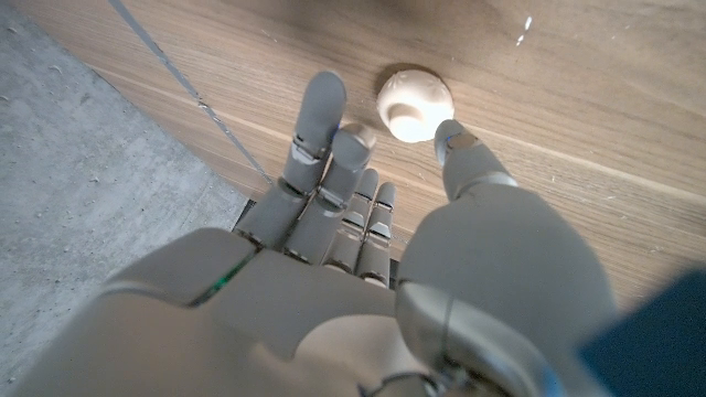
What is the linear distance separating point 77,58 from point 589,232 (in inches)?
26.62

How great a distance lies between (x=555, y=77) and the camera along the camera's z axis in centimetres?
12.5

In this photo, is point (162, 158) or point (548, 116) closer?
point (548, 116)

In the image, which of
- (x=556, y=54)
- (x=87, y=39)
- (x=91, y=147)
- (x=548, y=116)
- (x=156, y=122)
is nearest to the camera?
(x=556, y=54)

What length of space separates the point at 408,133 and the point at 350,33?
0.07 meters

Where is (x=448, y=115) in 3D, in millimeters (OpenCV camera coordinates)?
(57, -53, 154)

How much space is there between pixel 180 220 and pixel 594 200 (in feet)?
2.52

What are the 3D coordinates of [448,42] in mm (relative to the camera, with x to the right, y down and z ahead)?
(49, -81, 131)

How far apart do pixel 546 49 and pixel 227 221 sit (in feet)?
2.82

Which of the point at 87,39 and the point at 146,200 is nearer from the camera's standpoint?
the point at 87,39

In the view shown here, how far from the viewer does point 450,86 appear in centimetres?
15.4

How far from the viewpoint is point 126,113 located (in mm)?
439

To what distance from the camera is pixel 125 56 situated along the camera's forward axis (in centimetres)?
29.1

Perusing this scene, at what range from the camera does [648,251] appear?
22.1 cm

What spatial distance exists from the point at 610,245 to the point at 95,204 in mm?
741

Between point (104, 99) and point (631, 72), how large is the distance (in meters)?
0.62

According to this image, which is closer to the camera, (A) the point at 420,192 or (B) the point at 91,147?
(A) the point at 420,192

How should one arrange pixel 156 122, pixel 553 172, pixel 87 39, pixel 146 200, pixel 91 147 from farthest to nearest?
1. pixel 146 200
2. pixel 156 122
3. pixel 91 147
4. pixel 87 39
5. pixel 553 172

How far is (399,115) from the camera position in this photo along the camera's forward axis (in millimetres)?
159

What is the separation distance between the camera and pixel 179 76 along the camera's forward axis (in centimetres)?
28.0

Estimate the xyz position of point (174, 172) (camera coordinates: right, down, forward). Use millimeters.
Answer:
(-420, -74, 568)

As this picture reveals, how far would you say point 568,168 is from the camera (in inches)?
6.82

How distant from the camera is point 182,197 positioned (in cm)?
60.9
